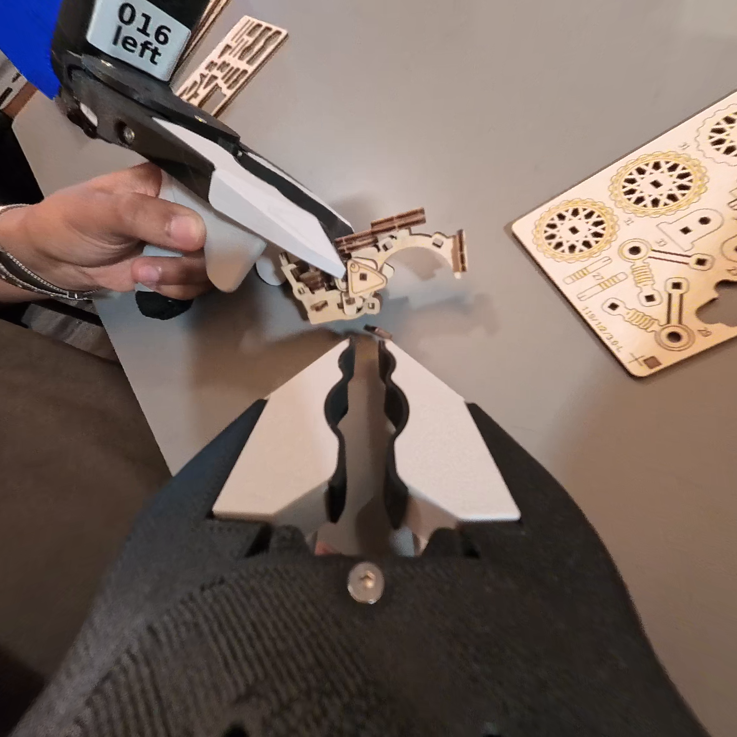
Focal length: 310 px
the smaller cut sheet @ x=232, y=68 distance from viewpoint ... 30.1 centimetres.
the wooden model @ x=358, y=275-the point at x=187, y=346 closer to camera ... The wooden model @ x=358, y=275.
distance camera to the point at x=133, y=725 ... 3.7 centimetres.
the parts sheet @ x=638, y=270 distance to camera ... 13.0 centimetres.
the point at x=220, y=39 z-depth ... 33.1 centimetres.
